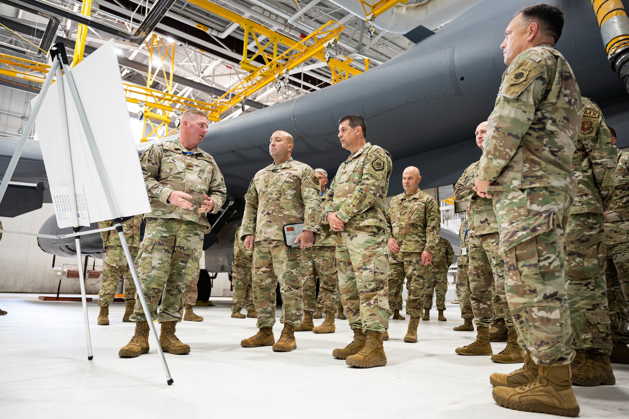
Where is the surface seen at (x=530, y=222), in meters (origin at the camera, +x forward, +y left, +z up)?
(1.61, -0.87, -0.05)

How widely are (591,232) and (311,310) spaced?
3.19 m

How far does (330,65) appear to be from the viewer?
32.4 ft

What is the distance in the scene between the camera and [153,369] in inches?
86.7

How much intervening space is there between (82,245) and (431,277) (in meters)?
6.66

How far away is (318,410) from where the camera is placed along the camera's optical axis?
1.54m

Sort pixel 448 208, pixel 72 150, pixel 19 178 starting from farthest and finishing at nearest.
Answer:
pixel 448 208 → pixel 19 178 → pixel 72 150

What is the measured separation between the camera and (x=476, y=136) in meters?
3.35

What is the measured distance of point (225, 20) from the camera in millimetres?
11547

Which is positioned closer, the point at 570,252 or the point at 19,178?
the point at 570,252

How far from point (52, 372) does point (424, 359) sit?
2.21 metres

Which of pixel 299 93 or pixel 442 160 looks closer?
pixel 442 160

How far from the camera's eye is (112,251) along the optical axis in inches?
192

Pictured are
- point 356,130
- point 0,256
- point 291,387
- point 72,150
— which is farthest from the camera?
point 0,256

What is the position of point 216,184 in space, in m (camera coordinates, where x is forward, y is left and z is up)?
(3.22, 0.78, 0.20)

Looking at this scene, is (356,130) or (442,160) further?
(442,160)

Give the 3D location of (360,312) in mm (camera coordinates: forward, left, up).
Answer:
(2580, -298, -661)

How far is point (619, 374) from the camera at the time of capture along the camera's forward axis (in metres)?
2.32

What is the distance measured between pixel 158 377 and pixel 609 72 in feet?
13.8

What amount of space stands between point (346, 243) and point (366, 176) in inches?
18.3

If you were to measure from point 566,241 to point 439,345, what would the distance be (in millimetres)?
1638

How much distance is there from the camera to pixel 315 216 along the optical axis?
3104mm

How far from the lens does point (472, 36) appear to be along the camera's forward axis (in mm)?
4086
